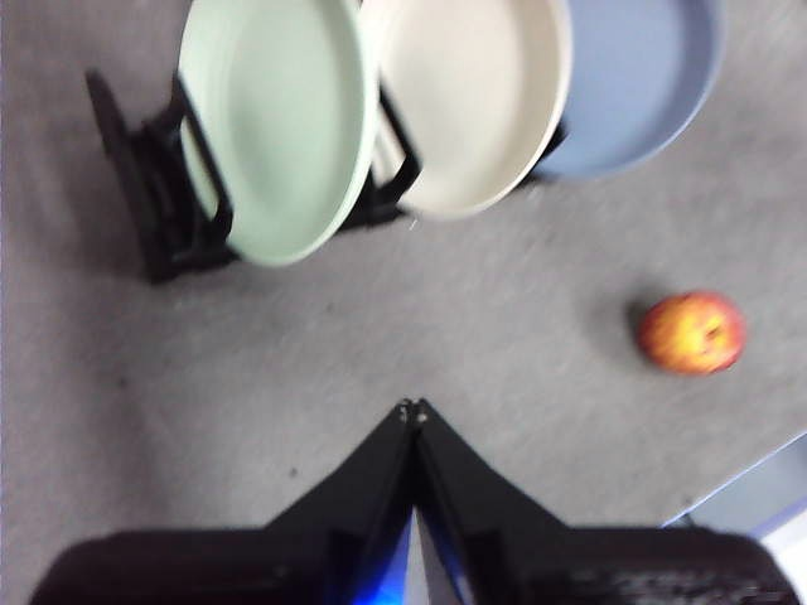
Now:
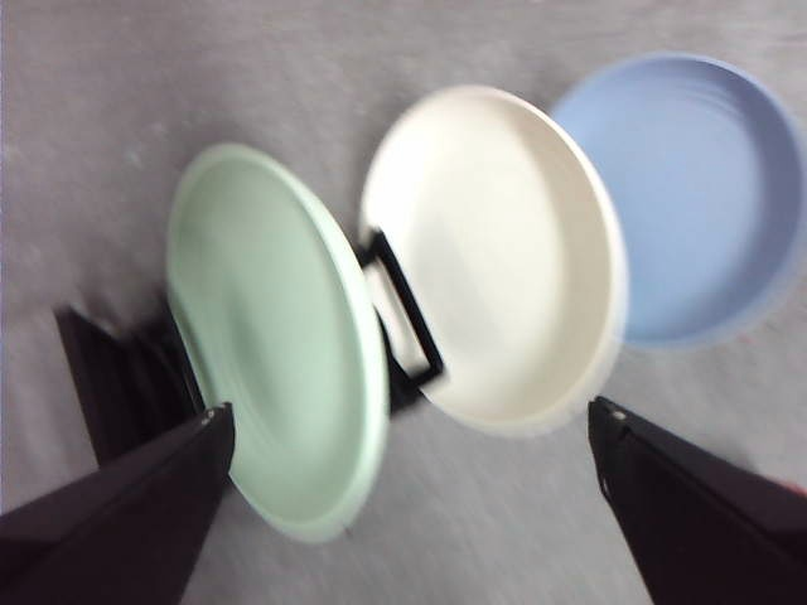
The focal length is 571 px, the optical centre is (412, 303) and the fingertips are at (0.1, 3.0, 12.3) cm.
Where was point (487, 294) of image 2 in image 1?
[458, 103]
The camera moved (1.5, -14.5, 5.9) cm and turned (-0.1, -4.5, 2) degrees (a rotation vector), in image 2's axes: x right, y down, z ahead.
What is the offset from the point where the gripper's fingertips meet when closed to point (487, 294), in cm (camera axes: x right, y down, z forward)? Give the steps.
Match in image 1: (458, 103)
Lens distortion: small
With the camera's turn undone = (458, 103) rotated by (0.1, 4.5, -2) degrees = (496, 98)
Disparity in y = 98 − 294 = -196 px
Pixels from centre = 98 − 303 = -205 px
Depth = (focal length × move down − pixels from centre × move ahead) ÷ disparity = (571 × (-14.5) − (-205) × 5.9) ÷ (-196) = (-8279.5 − (-1209.5)) ÷ (-196) = -7070 ÷ (-196) = 36.1 cm
Right of the camera = (x − centre x) × depth ÷ focal length = (487 − 412) × 36.1 ÷ 571 = 4.7 cm
Down from the camera = (y − centre y) × depth ÷ focal length = (294 − 303) × 36.1 ÷ 571 = -0.6 cm
Offset = (right, down, depth) − fingertips = (4.7, -0.6, 36.1) − (0.1, 3.0, 12.3) = (4.6, -3.6, 23.8) cm
Between the fingers? no
